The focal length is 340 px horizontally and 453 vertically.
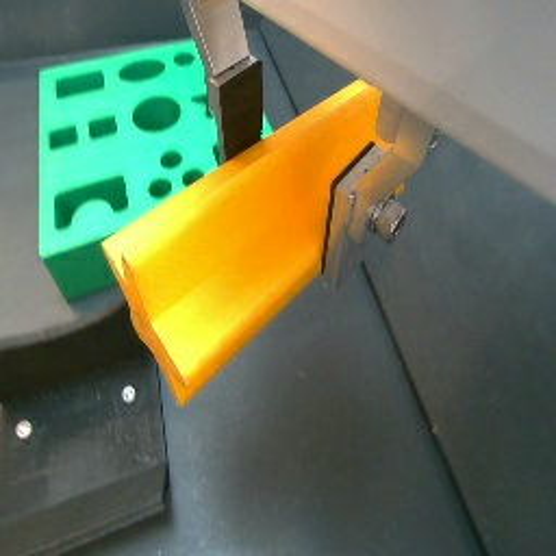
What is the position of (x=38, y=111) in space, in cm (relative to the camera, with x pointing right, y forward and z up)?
(-30.8, 44.2, 16.4)

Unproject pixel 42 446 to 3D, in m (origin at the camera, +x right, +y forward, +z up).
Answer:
(-0.170, 0.250, -0.094)

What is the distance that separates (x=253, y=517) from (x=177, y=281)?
17.2cm

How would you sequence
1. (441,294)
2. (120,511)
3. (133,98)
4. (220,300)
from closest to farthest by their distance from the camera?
(220,300) < (120,511) < (441,294) < (133,98)

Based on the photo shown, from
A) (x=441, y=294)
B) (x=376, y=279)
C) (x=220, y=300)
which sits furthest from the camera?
(x=376, y=279)

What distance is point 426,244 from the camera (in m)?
0.299

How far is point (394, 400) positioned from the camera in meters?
0.286

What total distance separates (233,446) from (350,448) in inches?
3.64

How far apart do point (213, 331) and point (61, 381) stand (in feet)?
0.675

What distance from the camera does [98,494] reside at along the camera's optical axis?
23.2 centimetres

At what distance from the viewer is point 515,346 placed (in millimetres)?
239

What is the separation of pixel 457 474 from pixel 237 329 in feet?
0.708

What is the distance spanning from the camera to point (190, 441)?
0.864 feet

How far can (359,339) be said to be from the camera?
1.020 ft

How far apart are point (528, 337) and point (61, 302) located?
38.5 cm

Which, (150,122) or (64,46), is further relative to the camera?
(64,46)

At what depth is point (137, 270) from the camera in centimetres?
11.9

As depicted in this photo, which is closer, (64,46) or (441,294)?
(441,294)

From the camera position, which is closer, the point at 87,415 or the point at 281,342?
the point at 87,415

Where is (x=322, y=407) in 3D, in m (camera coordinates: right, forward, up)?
(0.042, 0.281, -0.080)

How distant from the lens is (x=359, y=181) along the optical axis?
11.2 cm

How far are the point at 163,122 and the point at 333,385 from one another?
0.300m

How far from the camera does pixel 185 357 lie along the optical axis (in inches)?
4.90
